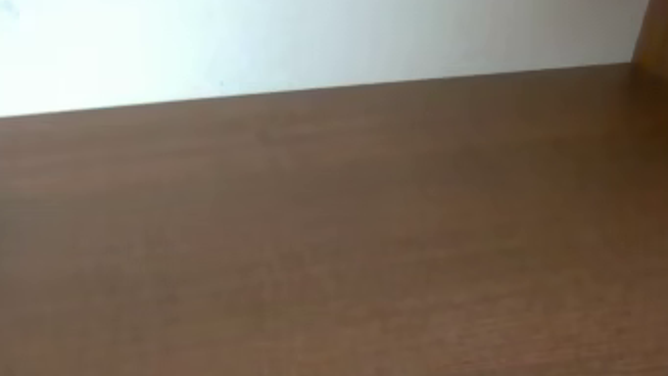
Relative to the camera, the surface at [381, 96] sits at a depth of 25.2 in.
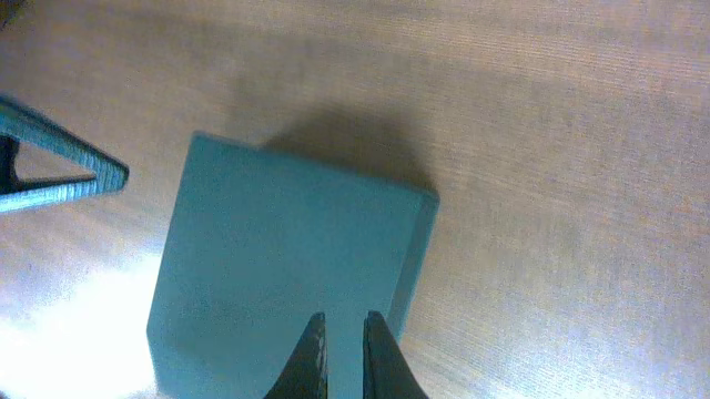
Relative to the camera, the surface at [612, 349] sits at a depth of 10.2 in.
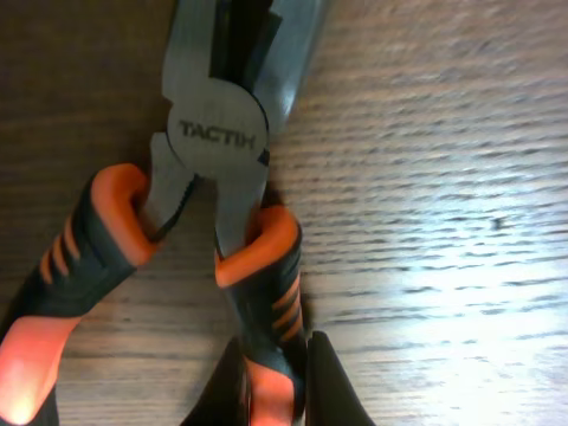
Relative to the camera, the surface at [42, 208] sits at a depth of 3.4 in.
